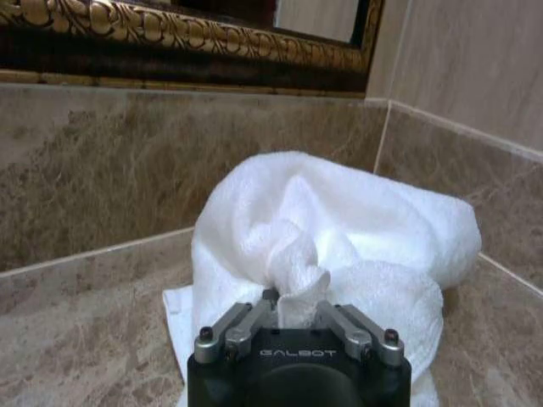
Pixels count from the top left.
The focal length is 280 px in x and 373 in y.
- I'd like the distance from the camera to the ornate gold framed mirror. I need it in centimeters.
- Approx. 25.3 centimetres
